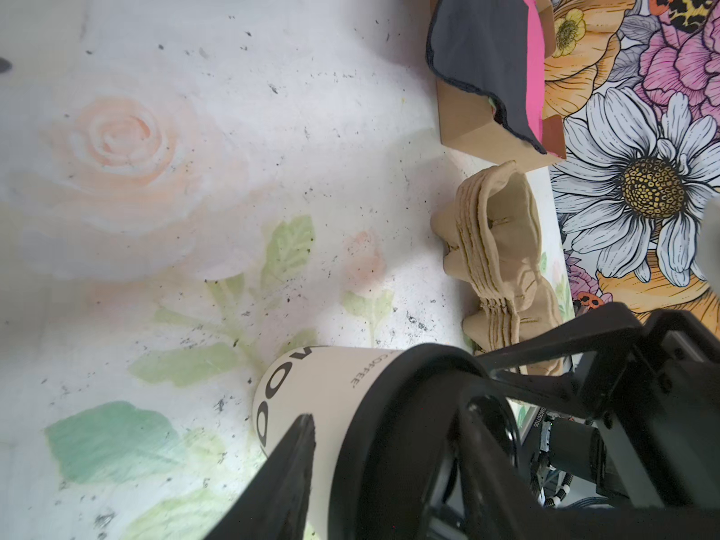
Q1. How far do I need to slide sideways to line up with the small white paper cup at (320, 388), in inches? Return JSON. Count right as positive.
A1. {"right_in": -1.1}

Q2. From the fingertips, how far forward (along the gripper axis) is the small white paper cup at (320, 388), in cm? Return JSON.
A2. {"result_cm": 2.9}

